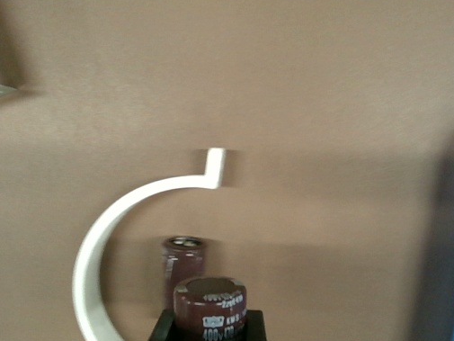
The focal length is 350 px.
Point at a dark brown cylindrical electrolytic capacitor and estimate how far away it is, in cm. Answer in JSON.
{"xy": [182, 251], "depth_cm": 22.1}
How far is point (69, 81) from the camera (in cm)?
23.0
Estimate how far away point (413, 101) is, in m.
0.224
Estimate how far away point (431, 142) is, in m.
0.228
